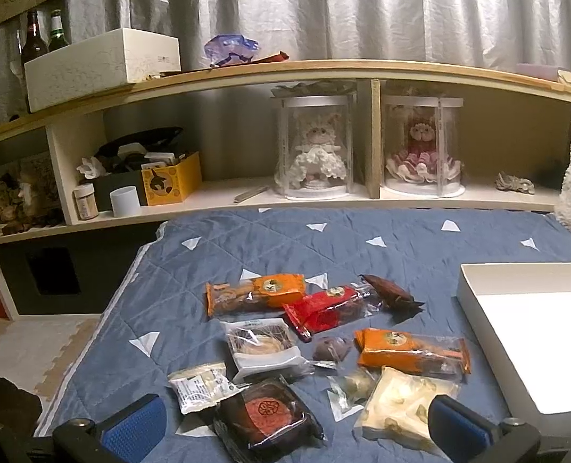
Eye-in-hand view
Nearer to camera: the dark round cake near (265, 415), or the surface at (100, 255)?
The dark round cake near (265, 415)
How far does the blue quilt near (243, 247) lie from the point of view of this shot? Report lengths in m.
0.641 metres
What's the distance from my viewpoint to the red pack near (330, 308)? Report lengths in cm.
46.4 centimetres
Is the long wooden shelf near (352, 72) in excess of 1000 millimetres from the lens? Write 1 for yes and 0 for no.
0
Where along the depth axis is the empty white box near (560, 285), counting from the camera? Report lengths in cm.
49.7 centimetres
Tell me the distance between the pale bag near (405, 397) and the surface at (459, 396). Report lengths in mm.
71 millimetres
